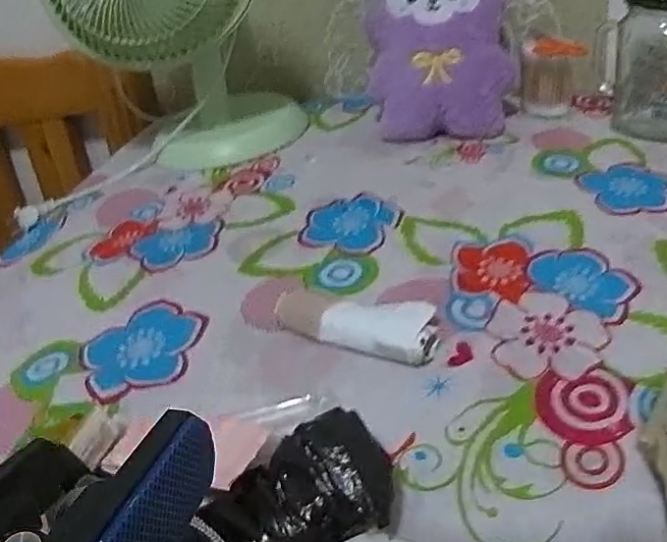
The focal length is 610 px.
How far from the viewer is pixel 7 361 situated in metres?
0.374

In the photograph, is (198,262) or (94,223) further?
(94,223)

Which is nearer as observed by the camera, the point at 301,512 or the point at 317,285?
the point at 301,512

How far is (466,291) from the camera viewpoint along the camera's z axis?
36.3 centimetres

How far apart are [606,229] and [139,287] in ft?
1.099

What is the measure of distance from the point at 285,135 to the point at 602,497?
1.564 feet

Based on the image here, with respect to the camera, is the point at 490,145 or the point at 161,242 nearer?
the point at 161,242

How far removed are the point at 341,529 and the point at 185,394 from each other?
138 millimetres

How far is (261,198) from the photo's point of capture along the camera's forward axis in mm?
509

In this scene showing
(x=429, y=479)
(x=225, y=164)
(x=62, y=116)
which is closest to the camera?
(x=429, y=479)

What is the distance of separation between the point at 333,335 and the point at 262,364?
4.4 centimetres

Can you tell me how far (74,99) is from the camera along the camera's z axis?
745 mm

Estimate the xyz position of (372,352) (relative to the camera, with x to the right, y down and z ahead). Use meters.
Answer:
(0.021, 0.044, 0.326)

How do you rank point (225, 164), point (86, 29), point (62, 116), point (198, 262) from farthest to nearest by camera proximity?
point (62, 116)
point (225, 164)
point (86, 29)
point (198, 262)

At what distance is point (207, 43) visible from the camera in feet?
1.669

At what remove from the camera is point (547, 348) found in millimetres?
309

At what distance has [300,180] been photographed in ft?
1.726

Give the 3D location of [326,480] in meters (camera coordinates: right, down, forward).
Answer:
(-0.005, 0.080, 0.223)

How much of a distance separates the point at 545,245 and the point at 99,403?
299 millimetres

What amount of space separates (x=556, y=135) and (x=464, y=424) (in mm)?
361

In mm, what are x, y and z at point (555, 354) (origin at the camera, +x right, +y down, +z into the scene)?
(116, 46, 303)

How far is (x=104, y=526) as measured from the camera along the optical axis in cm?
8.0

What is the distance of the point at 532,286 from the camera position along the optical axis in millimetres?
354
